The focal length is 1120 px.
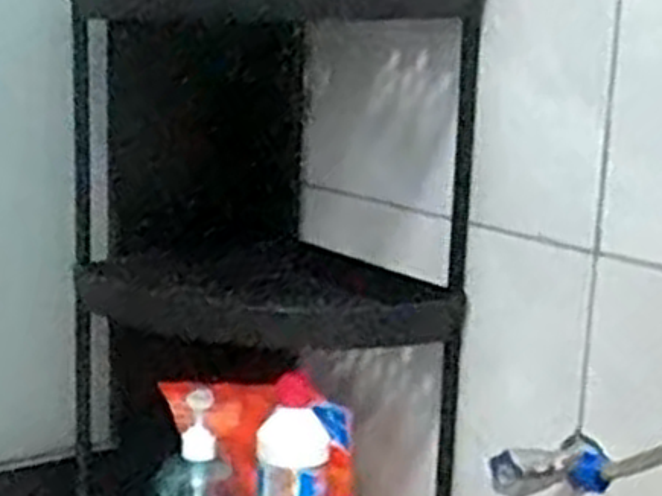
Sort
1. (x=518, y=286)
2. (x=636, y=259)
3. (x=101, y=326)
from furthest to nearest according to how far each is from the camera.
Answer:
(x=101, y=326) > (x=518, y=286) > (x=636, y=259)

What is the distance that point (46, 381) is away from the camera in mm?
1043

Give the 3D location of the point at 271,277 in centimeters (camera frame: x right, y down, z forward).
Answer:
(-5.9, 2.9, 110.6)

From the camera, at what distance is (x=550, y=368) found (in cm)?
92.6

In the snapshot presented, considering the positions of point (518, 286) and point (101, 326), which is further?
point (101, 326)

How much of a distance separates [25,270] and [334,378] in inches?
12.72

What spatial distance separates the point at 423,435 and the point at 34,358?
0.369 metres

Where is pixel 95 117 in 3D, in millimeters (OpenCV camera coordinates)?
(-212, -118, 995)

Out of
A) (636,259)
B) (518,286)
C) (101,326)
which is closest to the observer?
(636,259)

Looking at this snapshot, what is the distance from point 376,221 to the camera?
41.63 inches

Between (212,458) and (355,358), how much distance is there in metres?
0.178

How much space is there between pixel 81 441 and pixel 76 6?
0.415 meters

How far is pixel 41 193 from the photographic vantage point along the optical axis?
1.009 meters

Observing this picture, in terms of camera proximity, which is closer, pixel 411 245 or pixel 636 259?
pixel 636 259

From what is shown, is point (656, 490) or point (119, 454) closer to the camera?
point (656, 490)

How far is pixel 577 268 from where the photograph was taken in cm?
89.0

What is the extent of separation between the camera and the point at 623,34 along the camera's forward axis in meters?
0.845

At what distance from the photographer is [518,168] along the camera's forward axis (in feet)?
3.041

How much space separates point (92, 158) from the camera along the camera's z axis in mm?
1002

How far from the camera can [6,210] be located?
101.9 centimetres

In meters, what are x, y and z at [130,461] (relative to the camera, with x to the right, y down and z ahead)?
(-0.197, 0.211, 1.086)

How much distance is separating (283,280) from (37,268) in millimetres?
241

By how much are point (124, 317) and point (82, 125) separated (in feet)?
0.620
